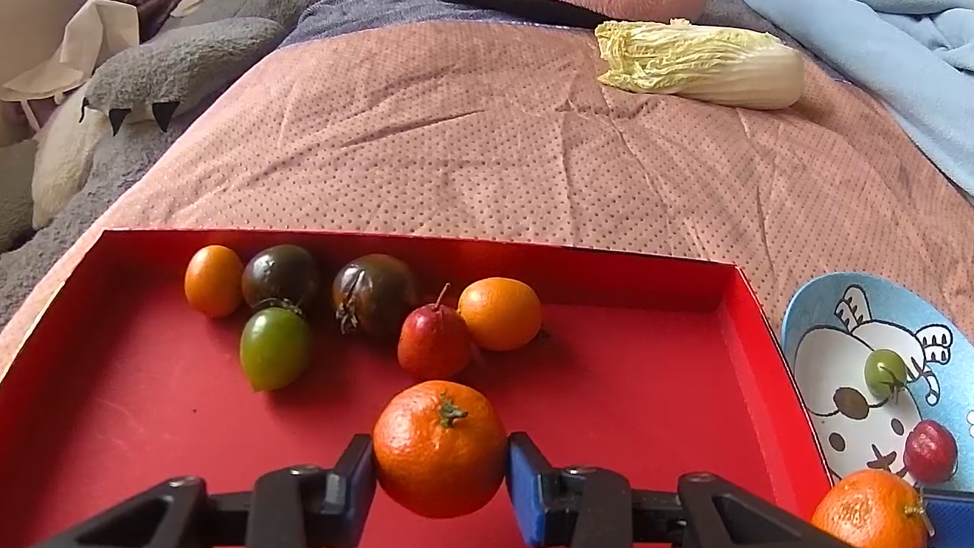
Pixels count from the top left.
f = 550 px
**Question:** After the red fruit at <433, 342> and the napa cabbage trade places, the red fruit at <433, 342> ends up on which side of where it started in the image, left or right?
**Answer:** right

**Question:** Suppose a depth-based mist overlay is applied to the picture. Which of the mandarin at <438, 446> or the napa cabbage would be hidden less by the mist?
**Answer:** the mandarin

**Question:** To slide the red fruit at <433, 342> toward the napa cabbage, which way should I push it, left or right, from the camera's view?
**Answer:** right

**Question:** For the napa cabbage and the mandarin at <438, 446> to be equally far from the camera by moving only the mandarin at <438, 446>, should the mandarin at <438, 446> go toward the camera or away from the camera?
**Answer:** away from the camera

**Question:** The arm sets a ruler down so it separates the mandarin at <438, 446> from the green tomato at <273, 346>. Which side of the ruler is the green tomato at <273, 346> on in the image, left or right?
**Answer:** left

